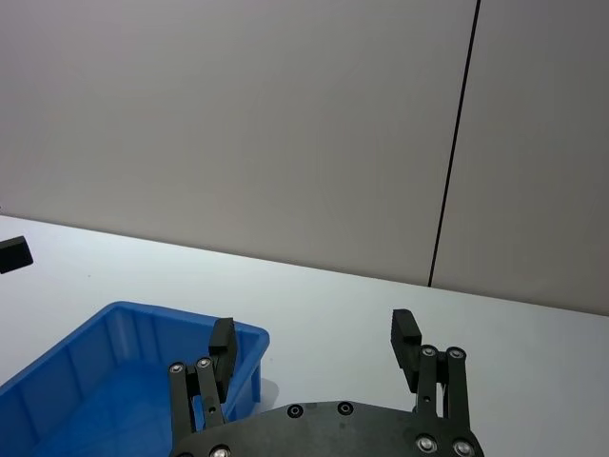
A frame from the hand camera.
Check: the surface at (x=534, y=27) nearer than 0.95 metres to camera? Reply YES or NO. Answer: YES
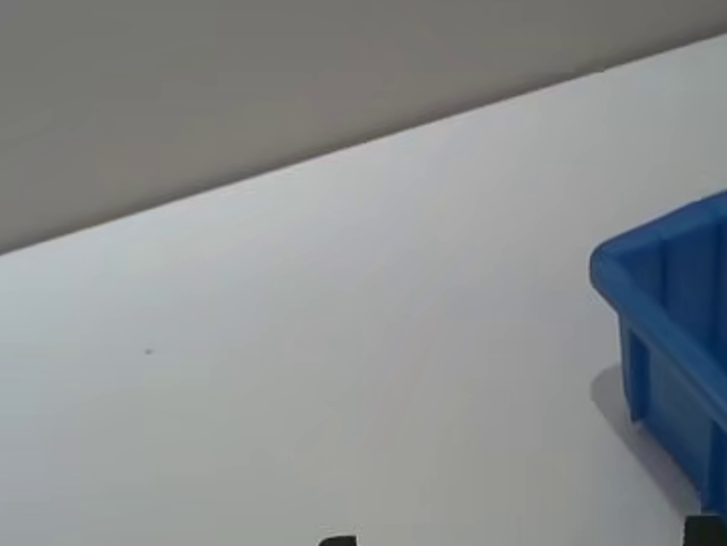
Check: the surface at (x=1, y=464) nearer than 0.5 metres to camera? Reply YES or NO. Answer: YES
